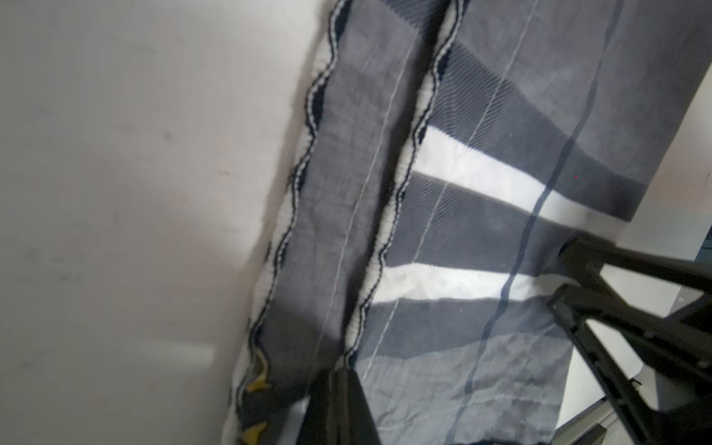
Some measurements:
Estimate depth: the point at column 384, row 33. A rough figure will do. 3 in
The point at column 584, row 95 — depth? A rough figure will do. 5 in
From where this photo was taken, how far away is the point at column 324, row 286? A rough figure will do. 3 in
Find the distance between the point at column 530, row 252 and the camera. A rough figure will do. 6 in
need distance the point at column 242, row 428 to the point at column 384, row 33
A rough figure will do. 4 in
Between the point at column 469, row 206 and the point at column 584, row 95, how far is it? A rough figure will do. 3 in
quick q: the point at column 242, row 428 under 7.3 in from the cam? Yes
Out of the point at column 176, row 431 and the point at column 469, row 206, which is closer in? The point at column 176, row 431
